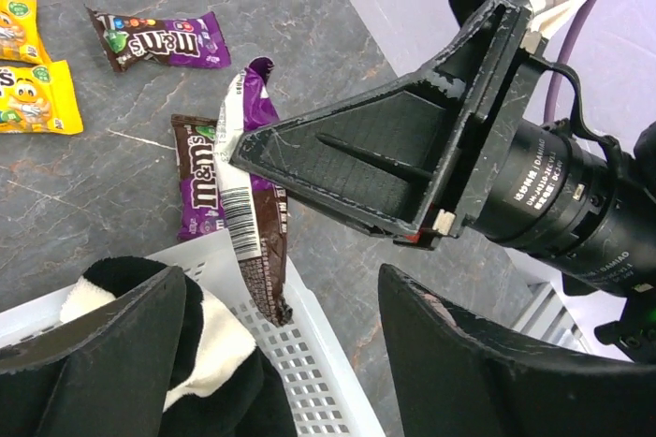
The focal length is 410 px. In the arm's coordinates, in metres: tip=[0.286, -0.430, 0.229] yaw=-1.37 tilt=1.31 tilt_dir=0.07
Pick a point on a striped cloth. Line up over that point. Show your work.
Striped cloth: at (192, 347)
Where the gripper would land: (254, 290)
Offset right in the image ~ -0.003 m
Offset up in the image ~ -0.016 m
Image right, in the arm's axes = (cos(yaw), sin(yaw)) = (cos(-1.37), sin(-1.37)) = (0.199, -0.980)
Image up, in the arm's axes = (-sin(yaw), cos(yaw)) = (0.980, 0.199)
Move = offset right * image right + offset up * image up = -0.003 * (0.199, -0.980) + (-0.016) * (0.980, 0.199) = (-0.016, 0.000) m
Goal = tip + move = (0.286, -0.430) + (-0.016, 0.000) = (0.270, -0.430) m
Distance to move = sqrt((-0.016)**2 + 0.000**2) = 0.016 m
Lined up to begin with (within 0.02 m)? 0.016 < 0.02, so yes
